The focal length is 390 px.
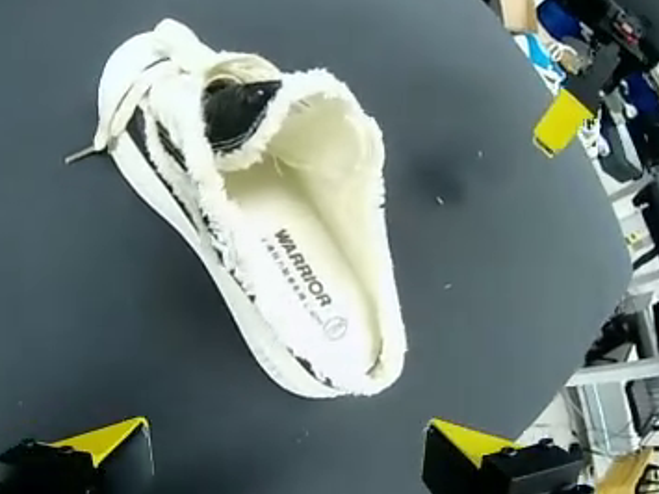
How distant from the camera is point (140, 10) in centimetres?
27.2

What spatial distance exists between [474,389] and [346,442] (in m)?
0.12

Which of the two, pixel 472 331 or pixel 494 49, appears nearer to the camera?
pixel 472 331

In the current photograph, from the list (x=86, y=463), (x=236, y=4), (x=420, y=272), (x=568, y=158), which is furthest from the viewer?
(x=568, y=158)

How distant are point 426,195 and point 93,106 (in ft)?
0.87

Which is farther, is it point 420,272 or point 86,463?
point 420,272

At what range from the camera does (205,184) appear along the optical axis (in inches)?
5.51

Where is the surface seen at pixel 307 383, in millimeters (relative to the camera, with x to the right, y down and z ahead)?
(-11, 74, 205)

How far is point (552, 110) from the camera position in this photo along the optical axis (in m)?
0.20

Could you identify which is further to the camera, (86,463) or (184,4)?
(184,4)

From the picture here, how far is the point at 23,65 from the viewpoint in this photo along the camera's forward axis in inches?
8.35

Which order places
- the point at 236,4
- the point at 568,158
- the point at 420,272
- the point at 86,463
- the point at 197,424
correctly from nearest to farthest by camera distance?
the point at 86,463 < the point at 197,424 < the point at 420,272 < the point at 236,4 < the point at 568,158

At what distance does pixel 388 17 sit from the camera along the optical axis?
1.331 ft

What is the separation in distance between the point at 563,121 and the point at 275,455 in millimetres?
263

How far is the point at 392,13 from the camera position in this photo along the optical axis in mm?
414

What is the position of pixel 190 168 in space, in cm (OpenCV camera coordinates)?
(-5.3, -3.1, 14.2)

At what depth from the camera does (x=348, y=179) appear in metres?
0.19

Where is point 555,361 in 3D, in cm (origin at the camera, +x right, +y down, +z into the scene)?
(22.9, 10.6, 33.3)

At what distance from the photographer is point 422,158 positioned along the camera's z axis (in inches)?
13.10

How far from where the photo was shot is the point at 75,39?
23.7 cm

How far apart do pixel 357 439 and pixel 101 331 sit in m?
0.17

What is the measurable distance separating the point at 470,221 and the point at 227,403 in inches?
9.84

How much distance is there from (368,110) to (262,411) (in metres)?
0.25
